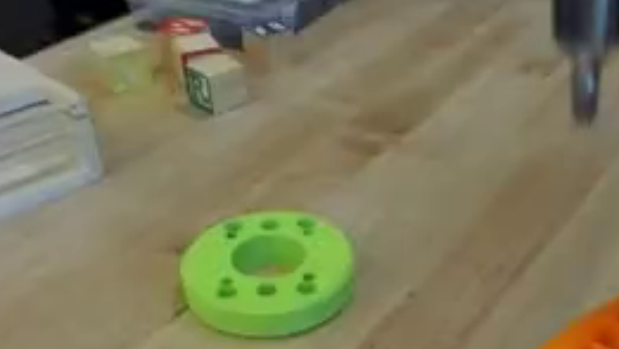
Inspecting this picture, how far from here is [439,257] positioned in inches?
18.61

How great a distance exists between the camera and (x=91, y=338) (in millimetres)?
434

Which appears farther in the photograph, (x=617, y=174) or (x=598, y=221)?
(x=617, y=174)

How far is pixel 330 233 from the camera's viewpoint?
464 mm

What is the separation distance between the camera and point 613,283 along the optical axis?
44.3cm

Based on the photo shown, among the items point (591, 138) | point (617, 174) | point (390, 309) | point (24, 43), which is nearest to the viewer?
point (390, 309)

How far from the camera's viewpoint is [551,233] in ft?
1.597

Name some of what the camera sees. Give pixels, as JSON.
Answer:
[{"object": "green ring disc", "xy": [269, 274]}]

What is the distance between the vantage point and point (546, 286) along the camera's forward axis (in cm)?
44.6

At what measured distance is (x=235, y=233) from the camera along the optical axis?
47.2 cm

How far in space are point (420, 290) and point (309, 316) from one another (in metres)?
0.065

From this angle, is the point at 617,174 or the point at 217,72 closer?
the point at 617,174

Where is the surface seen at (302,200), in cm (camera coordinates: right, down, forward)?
(-0.4, 1.6, 53.1)

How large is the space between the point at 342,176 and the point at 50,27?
2.799 m

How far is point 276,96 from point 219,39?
0.102m

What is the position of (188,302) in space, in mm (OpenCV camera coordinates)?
(-60, 65, 448)

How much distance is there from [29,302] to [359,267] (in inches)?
6.62

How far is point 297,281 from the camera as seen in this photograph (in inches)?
16.99
